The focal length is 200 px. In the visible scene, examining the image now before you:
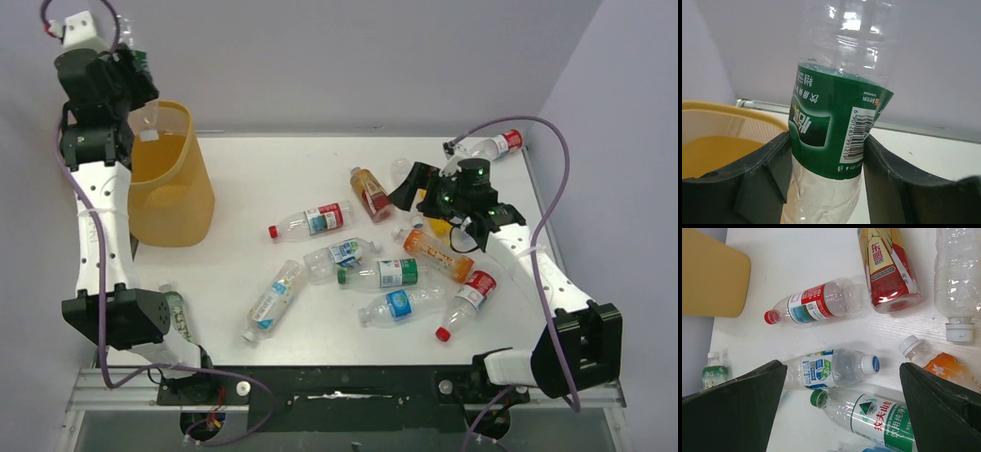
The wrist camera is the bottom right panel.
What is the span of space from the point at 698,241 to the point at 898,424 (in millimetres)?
565

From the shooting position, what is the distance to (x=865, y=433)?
0.931 feet

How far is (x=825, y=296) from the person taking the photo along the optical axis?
1.104ft

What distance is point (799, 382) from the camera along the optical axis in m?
0.37

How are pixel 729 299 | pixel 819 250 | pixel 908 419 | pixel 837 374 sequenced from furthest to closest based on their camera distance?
pixel 729 299 → pixel 819 250 → pixel 837 374 → pixel 908 419

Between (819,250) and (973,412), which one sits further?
(819,250)

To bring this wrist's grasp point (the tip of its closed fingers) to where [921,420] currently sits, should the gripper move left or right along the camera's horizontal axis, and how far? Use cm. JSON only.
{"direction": "right", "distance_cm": 4.1}

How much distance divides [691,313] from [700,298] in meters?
0.05

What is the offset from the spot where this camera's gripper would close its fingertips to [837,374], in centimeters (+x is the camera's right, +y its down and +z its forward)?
(0.2, 3.7, 16.7)

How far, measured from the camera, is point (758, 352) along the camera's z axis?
0.55 meters

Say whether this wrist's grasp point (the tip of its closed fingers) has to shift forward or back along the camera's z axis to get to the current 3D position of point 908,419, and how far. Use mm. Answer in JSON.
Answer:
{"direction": "forward", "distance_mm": 102}

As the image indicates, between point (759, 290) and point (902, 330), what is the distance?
41.8 centimetres

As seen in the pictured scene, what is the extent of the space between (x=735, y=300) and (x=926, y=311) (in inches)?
19.92

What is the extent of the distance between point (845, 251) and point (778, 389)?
13.23 inches

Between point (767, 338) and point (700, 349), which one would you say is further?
point (700, 349)

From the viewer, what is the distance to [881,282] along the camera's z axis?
27.1 cm

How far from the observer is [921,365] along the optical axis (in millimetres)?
250

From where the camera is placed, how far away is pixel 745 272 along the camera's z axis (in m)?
0.58

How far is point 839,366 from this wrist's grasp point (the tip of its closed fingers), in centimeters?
17.0

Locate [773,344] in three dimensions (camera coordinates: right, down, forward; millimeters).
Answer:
(-143, 11, 514)

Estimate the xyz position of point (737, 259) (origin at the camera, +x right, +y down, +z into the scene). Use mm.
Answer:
(-254, -218, 563)

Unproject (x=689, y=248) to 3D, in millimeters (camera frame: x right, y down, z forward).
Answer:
(-317, -204, 467)

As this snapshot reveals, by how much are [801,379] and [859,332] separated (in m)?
0.13

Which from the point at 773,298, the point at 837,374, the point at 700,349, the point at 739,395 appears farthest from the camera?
the point at 700,349

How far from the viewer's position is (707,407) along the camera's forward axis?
68mm

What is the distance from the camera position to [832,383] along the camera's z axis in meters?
0.32

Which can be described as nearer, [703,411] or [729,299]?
[703,411]
